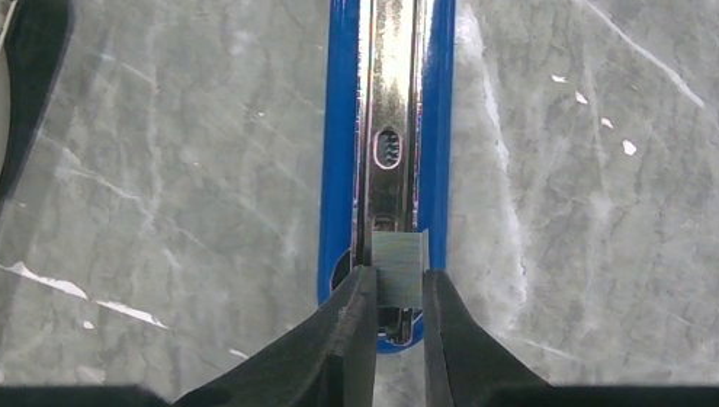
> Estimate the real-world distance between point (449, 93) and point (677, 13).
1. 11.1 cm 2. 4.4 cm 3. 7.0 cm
3.
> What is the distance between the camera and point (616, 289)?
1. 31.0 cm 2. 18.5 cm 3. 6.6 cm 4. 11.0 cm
2.
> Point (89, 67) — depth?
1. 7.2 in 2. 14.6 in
1.
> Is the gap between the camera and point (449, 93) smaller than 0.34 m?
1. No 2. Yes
2.
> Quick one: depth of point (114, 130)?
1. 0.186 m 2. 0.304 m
1.
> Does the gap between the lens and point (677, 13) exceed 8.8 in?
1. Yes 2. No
2.
